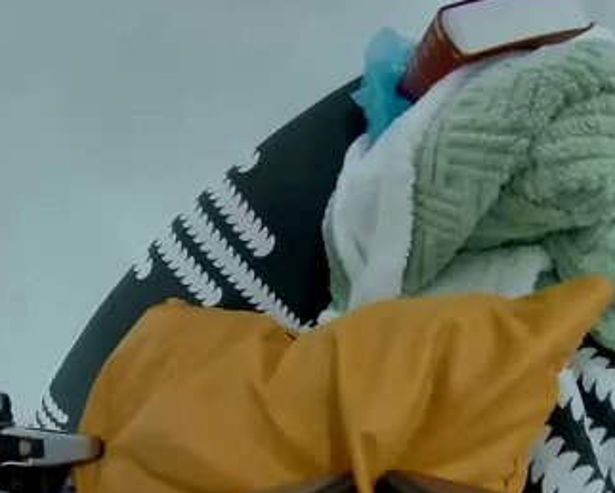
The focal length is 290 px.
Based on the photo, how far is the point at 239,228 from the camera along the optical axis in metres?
0.512

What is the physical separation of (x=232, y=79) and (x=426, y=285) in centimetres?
47.6

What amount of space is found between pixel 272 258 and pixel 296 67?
0.345m

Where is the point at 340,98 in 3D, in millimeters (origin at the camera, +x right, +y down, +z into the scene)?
(49, -263, 512)

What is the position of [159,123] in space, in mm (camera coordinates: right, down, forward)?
(-261, -221, 511)

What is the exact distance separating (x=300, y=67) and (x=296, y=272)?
1.211 ft

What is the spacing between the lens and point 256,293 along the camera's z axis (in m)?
0.533

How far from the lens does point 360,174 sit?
0.362 m

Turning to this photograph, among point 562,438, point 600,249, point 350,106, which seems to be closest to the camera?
point 562,438

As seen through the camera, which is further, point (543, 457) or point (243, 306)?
point (243, 306)

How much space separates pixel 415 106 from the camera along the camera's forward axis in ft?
0.905

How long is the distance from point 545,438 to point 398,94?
0.467 metres

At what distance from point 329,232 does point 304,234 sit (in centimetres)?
8.1

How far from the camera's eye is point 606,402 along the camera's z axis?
0.472 feet

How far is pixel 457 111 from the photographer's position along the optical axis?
22.5cm

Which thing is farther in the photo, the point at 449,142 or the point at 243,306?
the point at 243,306

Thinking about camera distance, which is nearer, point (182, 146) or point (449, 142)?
point (449, 142)

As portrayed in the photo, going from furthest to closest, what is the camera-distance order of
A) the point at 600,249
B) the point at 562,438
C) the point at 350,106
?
the point at 350,106
the point at 600,249
the point at 562,438

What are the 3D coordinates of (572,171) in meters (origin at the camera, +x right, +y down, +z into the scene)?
(0.176, -0.065, 0.154)

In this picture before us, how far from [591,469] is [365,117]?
560 millimetres

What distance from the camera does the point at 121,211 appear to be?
1.779ft

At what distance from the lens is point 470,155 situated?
8.39 inches

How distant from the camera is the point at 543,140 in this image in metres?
0.167
